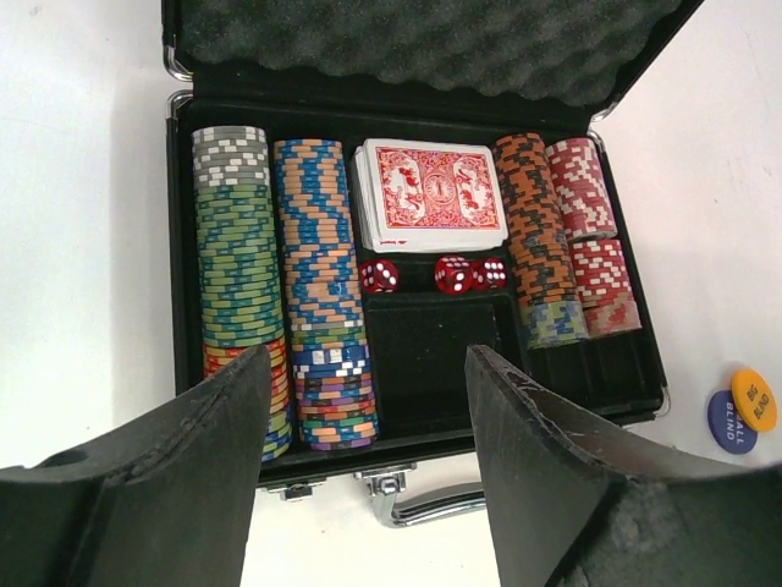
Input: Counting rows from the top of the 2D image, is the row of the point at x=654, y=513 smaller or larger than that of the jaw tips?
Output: Larger
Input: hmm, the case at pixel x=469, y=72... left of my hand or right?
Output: Right
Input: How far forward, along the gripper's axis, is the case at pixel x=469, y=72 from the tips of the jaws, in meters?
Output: Around 0.232 meters
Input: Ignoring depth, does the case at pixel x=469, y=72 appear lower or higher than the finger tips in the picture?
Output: Higher
